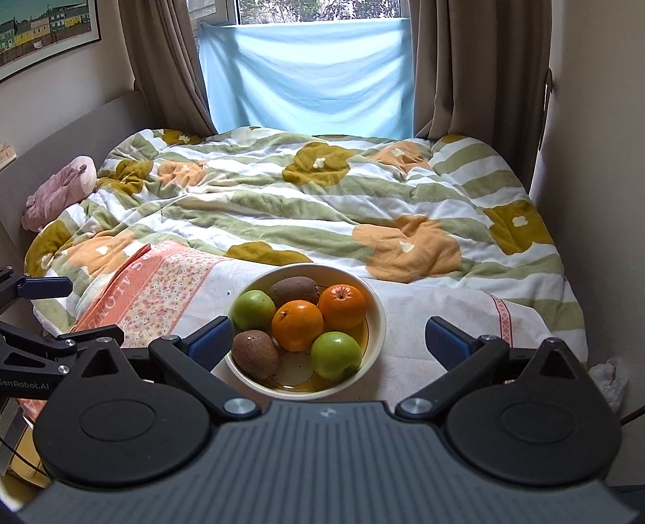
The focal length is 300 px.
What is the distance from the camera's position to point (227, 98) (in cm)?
149.3

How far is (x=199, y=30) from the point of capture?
4.019 feet

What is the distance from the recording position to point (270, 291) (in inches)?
14.94

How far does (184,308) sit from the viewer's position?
16.02 inches

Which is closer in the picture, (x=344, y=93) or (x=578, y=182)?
(x=578, y=182)

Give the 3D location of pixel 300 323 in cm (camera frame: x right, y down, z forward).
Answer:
(-2.7, 8.2, 31.8)

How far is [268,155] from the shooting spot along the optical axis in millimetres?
1136

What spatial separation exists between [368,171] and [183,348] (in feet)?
2.894

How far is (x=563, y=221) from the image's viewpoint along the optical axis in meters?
0.872

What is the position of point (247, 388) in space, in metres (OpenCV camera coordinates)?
(-0.090, 0.162, 0.311)

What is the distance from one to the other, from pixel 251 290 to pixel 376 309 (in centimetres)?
15.4

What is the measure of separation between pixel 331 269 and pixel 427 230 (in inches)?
17.30

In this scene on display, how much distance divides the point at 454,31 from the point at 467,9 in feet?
0.395

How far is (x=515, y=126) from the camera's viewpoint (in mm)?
1048

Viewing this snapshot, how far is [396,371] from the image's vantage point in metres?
0.318

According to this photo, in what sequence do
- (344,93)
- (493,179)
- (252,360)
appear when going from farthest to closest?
(344,93)
(493,179)
(252,360)

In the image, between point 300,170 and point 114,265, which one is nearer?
point 114,265

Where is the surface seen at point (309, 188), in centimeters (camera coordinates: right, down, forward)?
(-5.2, -18.8, 94.5)

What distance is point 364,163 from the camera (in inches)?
37.15

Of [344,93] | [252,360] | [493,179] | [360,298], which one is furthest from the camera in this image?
[344,93]

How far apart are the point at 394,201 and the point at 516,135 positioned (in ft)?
2.565

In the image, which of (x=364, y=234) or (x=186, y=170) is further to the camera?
(x=186, y=170)

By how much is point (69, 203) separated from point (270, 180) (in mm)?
835
